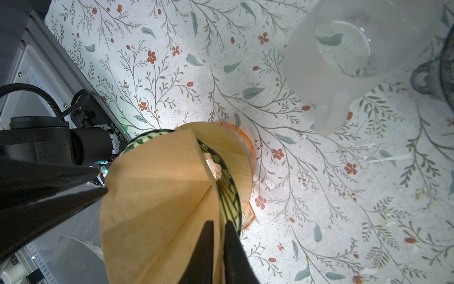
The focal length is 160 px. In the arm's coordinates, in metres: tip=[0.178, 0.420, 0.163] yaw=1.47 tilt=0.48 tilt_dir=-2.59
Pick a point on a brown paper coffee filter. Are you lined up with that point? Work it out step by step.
Brown paper coffee filter: pixel (145, 249)
Going straight down, the gripper lands at: (248, 165)
Error right in the picture ≈ -0.050 m
Error up in the picture ≈ -0.021 m
Picture right, in the arm's axes = (cos(yaw), sin(yaw)) = (cos(1.47), sin(1.47)) = (0.101, 0.995)
Picture up, in the arm's axes = (-sin(yaw), cos(yaw)) = (-0.995, 0.101)
Move = error right × picture right + error up × picture up = -0.050 × (0.101, 0.995) + (-0.021) × (-0.995, 0.101) = (0.016, -0.052) m
New position = tip + move = (0.178, 0.420) + (0.016, -0.052) = (0.194, 0.368) m
Length of the move = √(0.016² + (-0.052)²) = 0.054 m
Lined up (within 0.02 m)? 0.054 ≥ 0.02, so no
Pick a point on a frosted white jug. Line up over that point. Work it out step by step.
Frosted white jug: pixel (353, 39)
Going straight down, the gripper lands at: (248, 165)
Error right in the picture ≈ 0.122 m
Error up in the picture ≈ 0.148 m
Picture right, in the arm's axes = (cos(yaw), sin(yaw)) = (cos(1.47), sin(1.47)) = (0.101, 0.995)
Picture up, in the arm's axes = (-sin(yaw), cos(yaw)) = (-0.995, 0.101)
Move = error right × picture right + error up × picture up = 0.122 × (0.101, 0.995) + 0.148 × (-0.995, 0.101) = (-0.135, 0.136) m
New position = tip + move = (0.178, 0.420) + (-0.135, 0.136) = (0.043, 0.556) m
Length of the move = √((-0.135)² + 0.136²) = 0.192 m
Lined up to begin with (within 0.02 m)? 0.192 ≥ 0.02, so no
